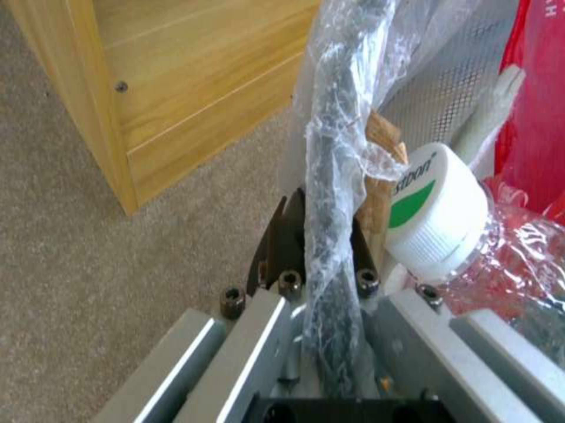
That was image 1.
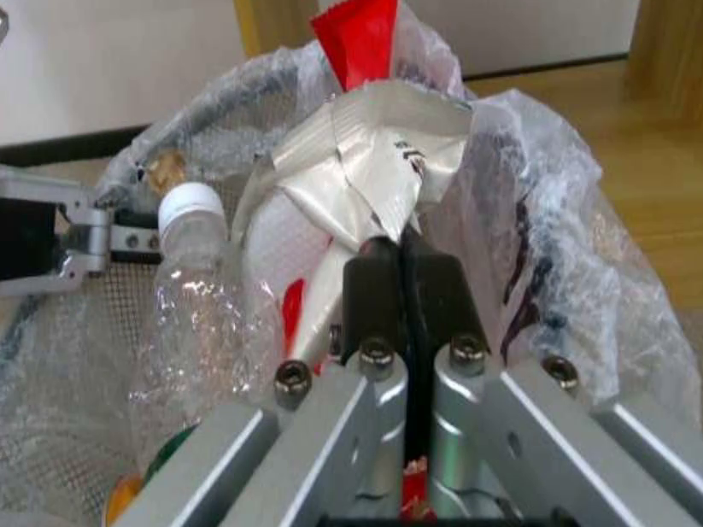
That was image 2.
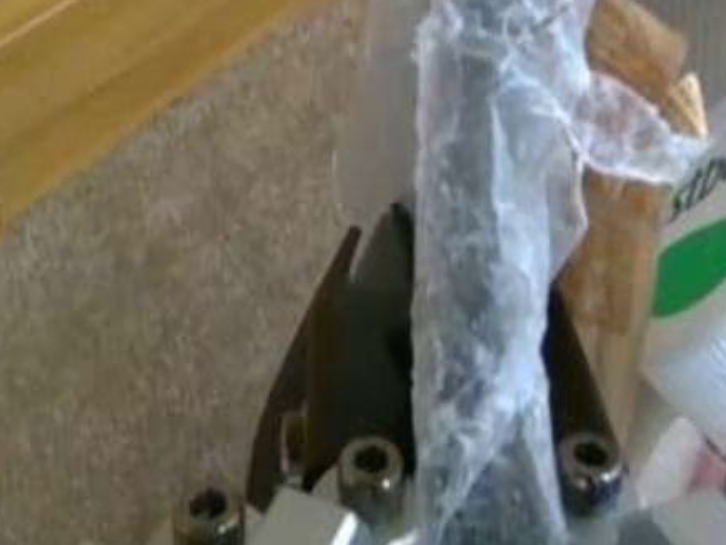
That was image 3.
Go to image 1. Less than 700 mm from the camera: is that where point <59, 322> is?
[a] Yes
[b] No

[a]

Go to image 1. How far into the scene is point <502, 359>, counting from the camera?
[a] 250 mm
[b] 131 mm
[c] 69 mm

[c]

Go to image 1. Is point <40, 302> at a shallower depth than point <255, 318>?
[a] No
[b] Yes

[a]

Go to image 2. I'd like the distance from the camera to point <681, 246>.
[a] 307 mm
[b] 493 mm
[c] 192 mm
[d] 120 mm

[b]

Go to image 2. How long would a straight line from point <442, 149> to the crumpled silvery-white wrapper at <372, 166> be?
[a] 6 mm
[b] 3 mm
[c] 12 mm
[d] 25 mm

[d]

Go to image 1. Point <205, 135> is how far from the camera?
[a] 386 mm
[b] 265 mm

[a]

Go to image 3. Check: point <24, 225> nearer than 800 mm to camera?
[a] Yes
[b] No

[a]

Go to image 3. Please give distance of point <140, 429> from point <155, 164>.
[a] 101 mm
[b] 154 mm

[a]

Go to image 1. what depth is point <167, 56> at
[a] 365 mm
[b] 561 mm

[a]

